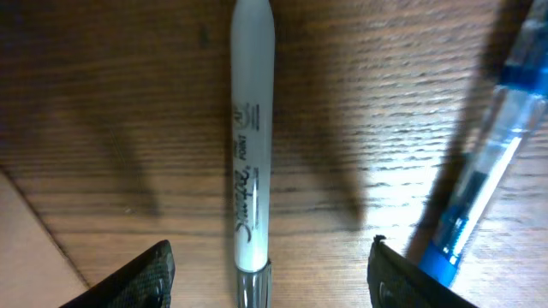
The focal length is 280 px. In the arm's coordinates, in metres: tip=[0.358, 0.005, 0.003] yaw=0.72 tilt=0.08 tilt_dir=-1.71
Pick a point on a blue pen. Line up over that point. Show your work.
Blue pen: pixel (515, 115)
Spot straight below the gripper: (271, 246)
Offset right in the picture ≈ 0.065 m
Offset up in the picture ≈ 0.050 m
Picture right, in the arm's axes = (cos(yaw), sin(yaw)) = (cos(0.72), sin(0.72)) = (0.752, 0.659)
Picture up, in the arm's axes = (-sin(yaw), cos(yaw)) = (-0.659, 0.752)
Move = offset right × picture right + offset up × picture up = 0.065 × (0.752, 0.659) + 0.050 × (-0.659, 0.752) = (0.016, 0.080) m
Target = tip + move = (0.358, 0.005) + (0.016, 0.080) = (0.374, 0.085) m
Distance to move = √(0.016² + 0.080²) = 0.082 m
Lined up before the move (within 0.02 m)? 0.082 ≥ 0.02, so no
